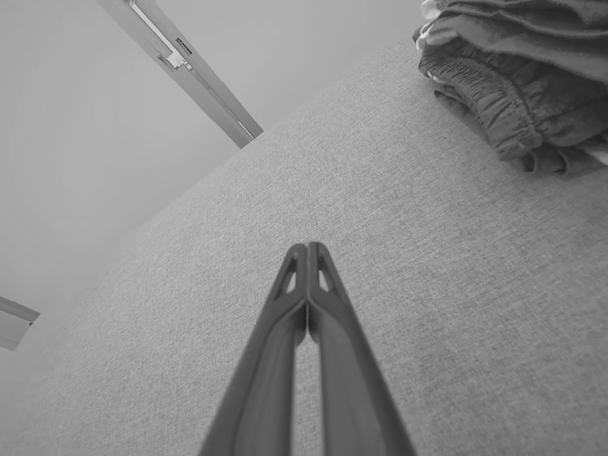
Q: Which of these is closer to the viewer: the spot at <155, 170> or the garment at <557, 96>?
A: The garment at <557, 96>.
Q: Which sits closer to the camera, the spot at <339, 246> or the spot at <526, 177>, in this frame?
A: The spot at <526, 177>.
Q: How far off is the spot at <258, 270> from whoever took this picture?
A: Roughly 9 in.
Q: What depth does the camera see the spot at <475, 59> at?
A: Roughly 6 in.
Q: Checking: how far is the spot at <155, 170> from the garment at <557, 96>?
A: Roughly 29 in.
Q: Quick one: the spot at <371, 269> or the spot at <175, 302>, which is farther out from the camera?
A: The spot at <175, 302>.
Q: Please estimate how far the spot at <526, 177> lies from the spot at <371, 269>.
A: Roughly 4 in.
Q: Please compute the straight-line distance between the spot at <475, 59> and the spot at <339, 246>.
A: Roughly 5 in.
